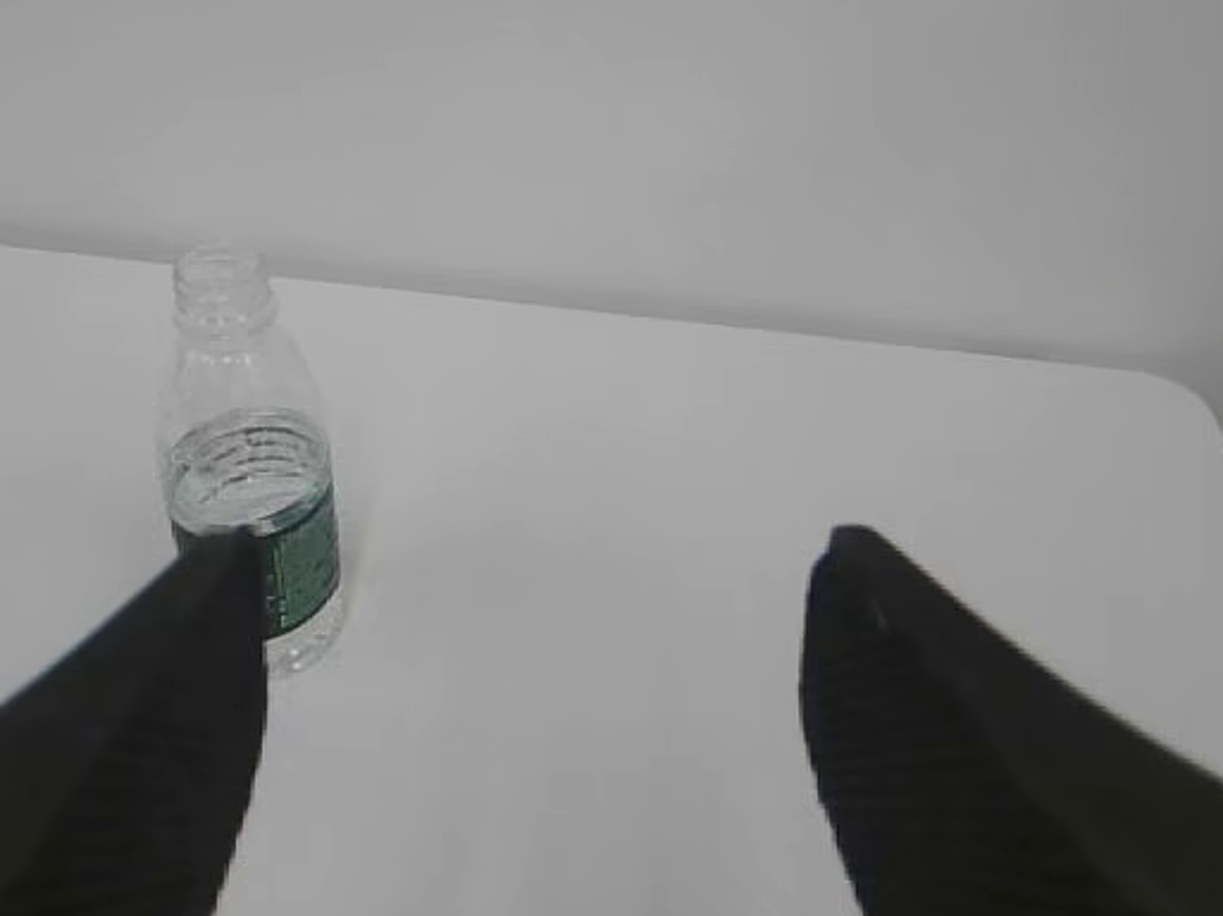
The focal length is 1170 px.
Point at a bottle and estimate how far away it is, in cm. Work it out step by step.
Pixel: (244, 456)
Endpoints: (161, 467), (330, 452)
Size in the image = √((330 - 161)² + (467 - 452)²) = 170 px
Real size ≈ 5.8 cm
Depth = focal length × real size / size in the image = 1170 × 5.8 / 170 = 39.9 cm
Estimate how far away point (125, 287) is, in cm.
65.6
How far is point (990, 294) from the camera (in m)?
0.638
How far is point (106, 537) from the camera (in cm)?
51.0
